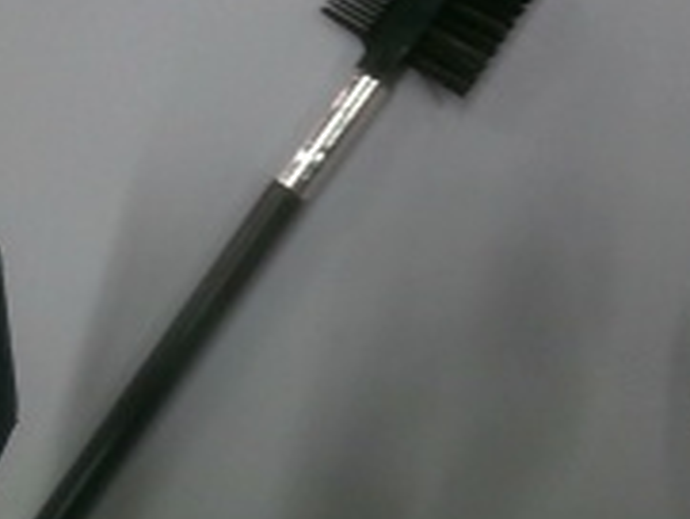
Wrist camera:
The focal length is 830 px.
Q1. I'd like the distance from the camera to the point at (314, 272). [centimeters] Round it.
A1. Roughly 12 centimeters.

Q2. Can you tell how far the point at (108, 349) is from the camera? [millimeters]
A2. The depth is 122 millimeters.

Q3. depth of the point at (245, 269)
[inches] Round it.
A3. 5 inches.

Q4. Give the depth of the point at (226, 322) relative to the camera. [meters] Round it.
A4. Somewhere near 0.12 meters.

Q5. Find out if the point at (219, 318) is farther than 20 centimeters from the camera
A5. no

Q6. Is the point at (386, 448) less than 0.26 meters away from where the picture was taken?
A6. yes

